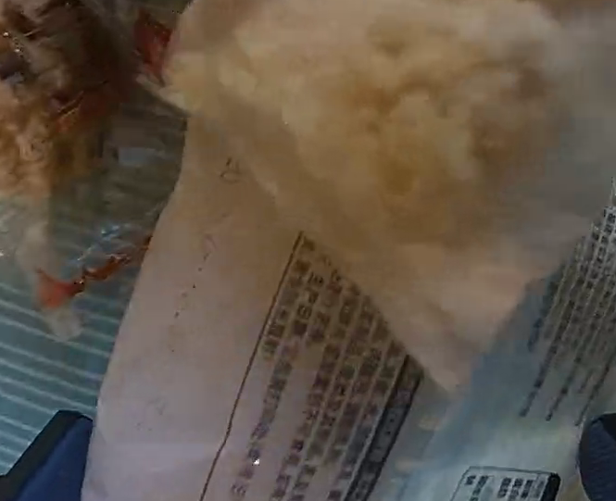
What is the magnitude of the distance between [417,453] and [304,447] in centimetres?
2.5

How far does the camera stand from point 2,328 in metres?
0.122

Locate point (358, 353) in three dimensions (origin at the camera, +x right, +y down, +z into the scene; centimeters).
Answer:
(1.0, 2.1, 11.4)

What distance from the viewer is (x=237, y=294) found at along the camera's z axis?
4.41 inches

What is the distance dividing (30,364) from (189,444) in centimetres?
4.4

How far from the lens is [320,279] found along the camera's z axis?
0.111 m

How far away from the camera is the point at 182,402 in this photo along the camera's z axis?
11.2 cm

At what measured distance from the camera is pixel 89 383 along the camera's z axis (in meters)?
0.124

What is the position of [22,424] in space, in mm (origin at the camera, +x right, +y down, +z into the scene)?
(-70, 42, 122)

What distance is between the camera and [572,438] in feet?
0.410

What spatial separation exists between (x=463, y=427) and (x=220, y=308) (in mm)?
59

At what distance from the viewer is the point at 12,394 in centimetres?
12.2

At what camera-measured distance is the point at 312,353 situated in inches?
4.47

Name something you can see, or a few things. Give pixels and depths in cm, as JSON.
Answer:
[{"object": "printed label", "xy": [337, 444], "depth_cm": 11.6}]
